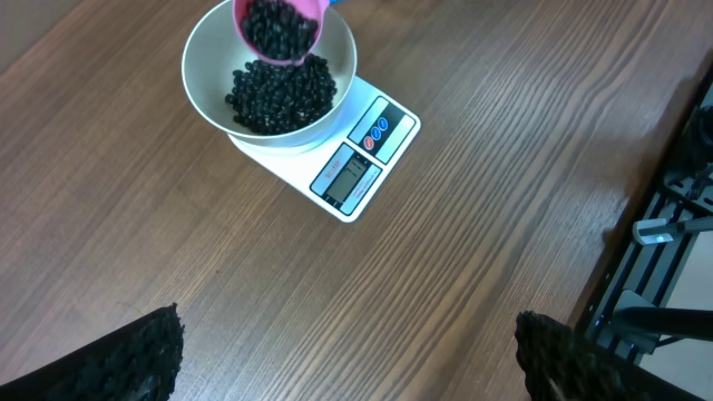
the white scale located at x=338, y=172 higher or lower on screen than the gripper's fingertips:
Higher
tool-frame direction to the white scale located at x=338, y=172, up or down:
Down
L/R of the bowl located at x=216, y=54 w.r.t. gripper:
Left
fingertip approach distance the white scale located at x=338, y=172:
30.5 cm
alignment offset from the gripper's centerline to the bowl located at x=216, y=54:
Left by 14.8 cm, then up by 4.5 cm
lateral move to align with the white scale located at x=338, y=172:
Left by 2.2 cm
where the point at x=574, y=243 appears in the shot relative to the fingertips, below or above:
Above
